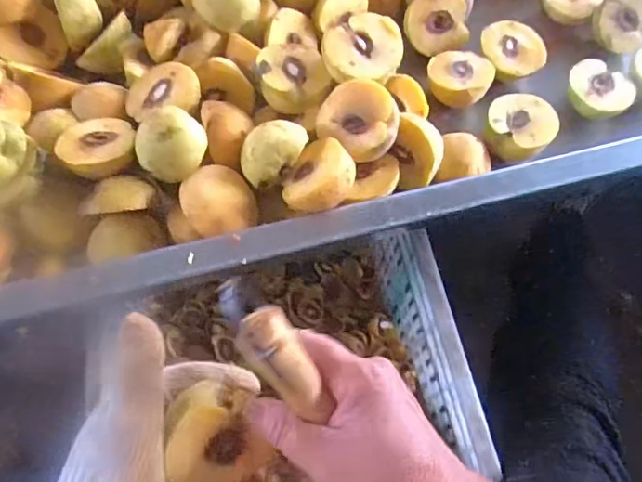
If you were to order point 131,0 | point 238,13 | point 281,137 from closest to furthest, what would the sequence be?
point 281,137, point 238,13, point 131,0

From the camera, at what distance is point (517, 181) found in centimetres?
41.5

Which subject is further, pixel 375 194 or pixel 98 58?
pixel 98 58

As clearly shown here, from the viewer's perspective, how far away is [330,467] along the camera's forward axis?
0.845 feet

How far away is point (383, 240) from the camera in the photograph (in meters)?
0.702

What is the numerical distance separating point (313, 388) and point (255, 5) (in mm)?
343

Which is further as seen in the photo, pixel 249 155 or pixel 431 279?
pixel 431 279

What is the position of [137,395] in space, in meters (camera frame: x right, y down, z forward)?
(-0.089, 0.075, 0.263)

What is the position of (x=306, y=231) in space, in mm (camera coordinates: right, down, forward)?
(-11, -7, 387)

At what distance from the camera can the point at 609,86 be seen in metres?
0.486

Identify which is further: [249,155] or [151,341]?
[249,155]

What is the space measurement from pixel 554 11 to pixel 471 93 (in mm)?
159

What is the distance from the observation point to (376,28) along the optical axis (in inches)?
17.18

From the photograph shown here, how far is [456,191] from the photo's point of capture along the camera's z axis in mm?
404

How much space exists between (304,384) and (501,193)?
227 mm

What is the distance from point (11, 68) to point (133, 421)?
0.333m

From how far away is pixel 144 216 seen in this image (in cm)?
41.0

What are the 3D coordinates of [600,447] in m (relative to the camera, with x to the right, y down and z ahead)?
(0.262, 0.193, 0.508)

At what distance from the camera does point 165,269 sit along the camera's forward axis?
363 millimetres

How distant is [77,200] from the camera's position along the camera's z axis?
0.402 metres

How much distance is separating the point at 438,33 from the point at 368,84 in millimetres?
155

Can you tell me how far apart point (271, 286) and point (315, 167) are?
1.194ft

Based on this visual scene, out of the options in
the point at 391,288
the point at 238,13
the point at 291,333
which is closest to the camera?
the point at 291,333
